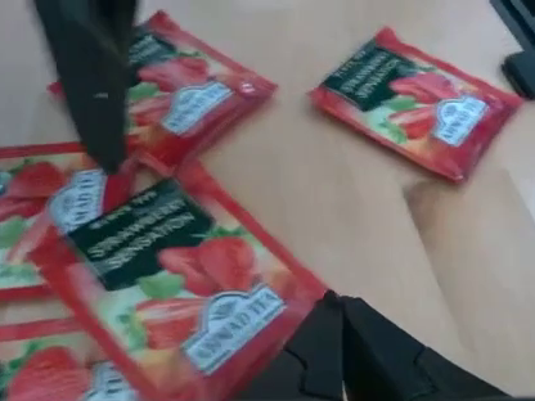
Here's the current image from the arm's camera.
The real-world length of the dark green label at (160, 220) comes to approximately 3.9 cm.
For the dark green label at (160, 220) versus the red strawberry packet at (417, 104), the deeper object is the red strawberry packet.
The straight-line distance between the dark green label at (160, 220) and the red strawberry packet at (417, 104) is 11.7 cm.
